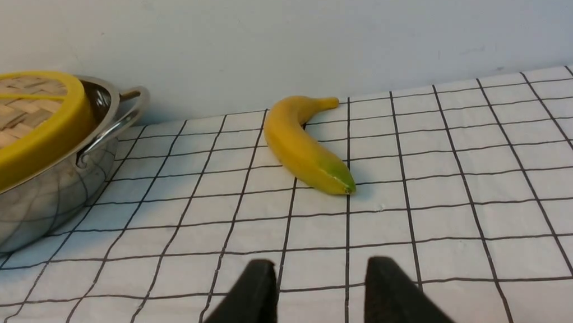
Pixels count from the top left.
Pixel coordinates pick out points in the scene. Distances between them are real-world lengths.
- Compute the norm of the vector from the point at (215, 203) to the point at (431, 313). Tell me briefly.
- Best guess: 36.7 centimeters.
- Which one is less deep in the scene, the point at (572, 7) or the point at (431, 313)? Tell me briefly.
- The point at (431, 313), it seems.
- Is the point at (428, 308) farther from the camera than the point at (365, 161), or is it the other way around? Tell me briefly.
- The point at (365, 161) is the more distant one.
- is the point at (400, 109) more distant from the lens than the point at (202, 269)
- yes
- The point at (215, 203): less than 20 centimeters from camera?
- no
